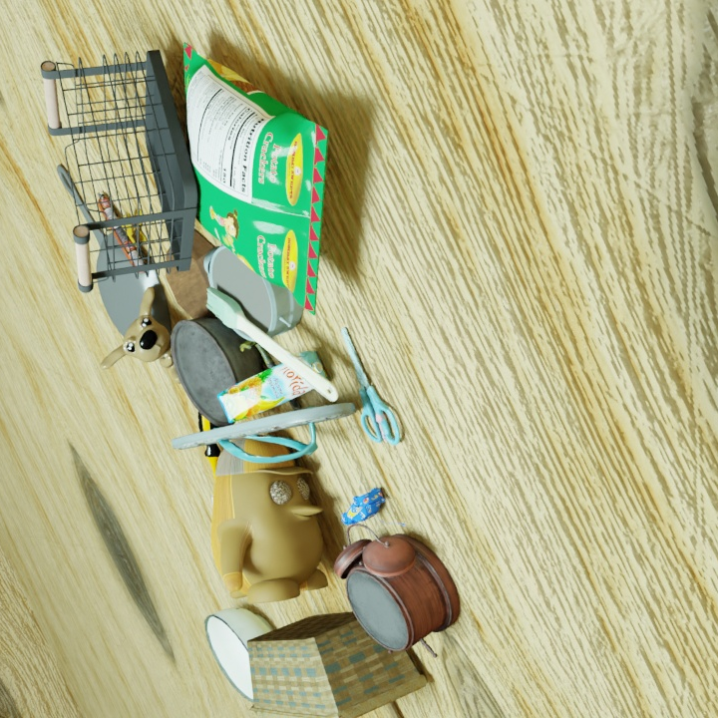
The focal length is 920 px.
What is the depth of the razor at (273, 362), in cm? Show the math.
Edges: (260, 348), (299, 408)
True span across the line of sight ≈ 8.6 cm
Apparent span = √((299 - 260)² + (408 - 348)²) = 72 px
Depth = focal length × true span / apparent span = 920 × 8.6 / 72 = 109.9 cm
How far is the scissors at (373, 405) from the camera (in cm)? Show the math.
Edges: (341, 329), (402, 436)
True span across the line of sight ≈ 13.2 cm
Apparent span = √((402 - 341)² + (436 - 329)²) = 123 px
Depth = focal length × true span / apparent span = 920 × 13.2 / 123 = 98.7 cm
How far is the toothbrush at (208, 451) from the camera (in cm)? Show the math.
Edges: (196, 412), (214, 475)
True span across the line of sight ≈ 9.4 cm
Apparent span = √((214 - 196)² + (475 - 412)²) = 66 px
Depth = focal length × true span / apparent span = 920 × 9.4 / 66 = 131.0 cm
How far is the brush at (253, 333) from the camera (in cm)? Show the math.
Edges: (207, 291), (335, 401)
True span across the line of sight ≈ 18.7 cm
Apparent span = √((335 - 207)² + (401 - 291)²) = 169 px
Depth = focal length × true span / apparent span = 920 × 18.7 / 169 = 101.8 cm
